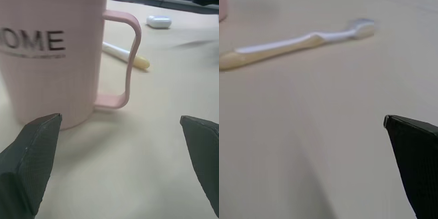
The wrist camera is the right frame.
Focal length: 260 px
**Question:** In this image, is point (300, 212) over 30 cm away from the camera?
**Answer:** No

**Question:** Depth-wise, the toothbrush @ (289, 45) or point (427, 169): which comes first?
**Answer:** Point (427, 169)

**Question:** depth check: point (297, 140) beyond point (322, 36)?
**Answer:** No

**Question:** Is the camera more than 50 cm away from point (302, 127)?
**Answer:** No

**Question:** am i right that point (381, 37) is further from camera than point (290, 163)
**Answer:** Yes

